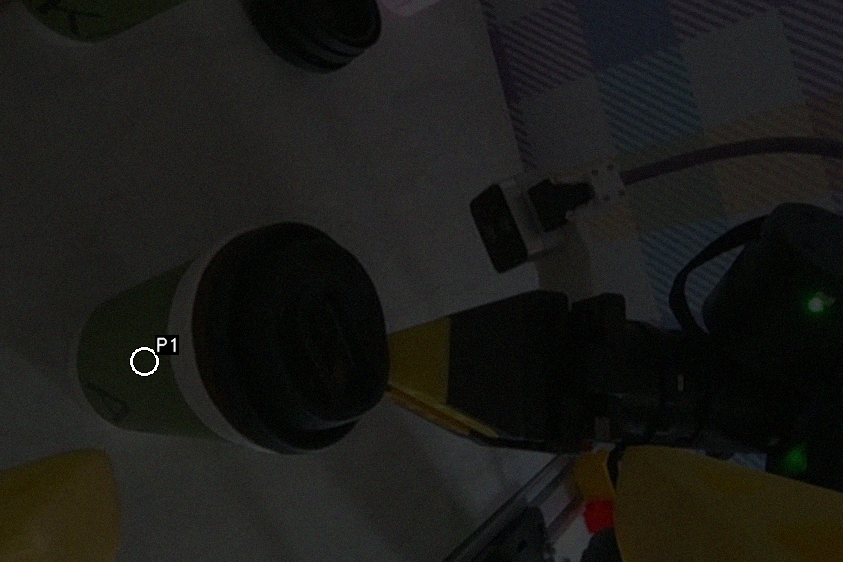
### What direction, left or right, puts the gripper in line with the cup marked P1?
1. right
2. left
2

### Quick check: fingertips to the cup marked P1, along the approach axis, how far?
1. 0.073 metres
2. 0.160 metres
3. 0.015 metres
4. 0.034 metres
2

